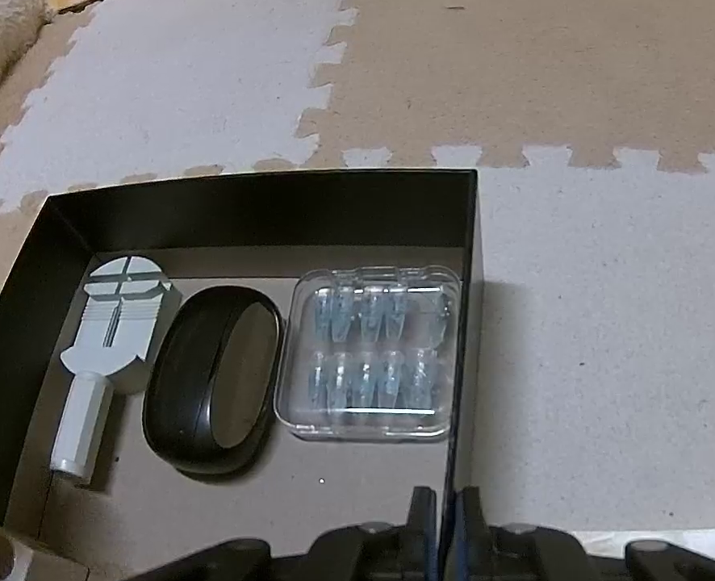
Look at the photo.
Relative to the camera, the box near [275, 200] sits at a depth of 242 millimetres.
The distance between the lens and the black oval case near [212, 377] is 226 millimetres.
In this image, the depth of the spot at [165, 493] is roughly 235 millimetres.
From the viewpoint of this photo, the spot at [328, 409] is 237 millimetres away.
